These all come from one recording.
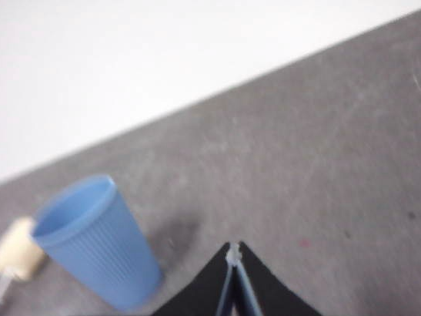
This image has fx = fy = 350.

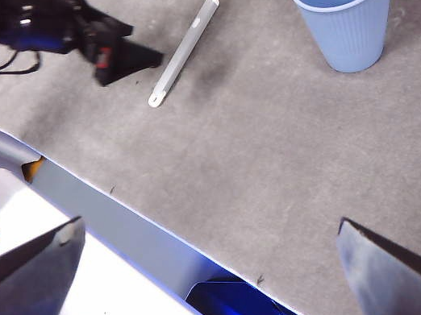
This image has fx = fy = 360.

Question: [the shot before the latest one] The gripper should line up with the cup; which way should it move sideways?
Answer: left

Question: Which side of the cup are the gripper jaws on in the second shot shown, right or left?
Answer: left

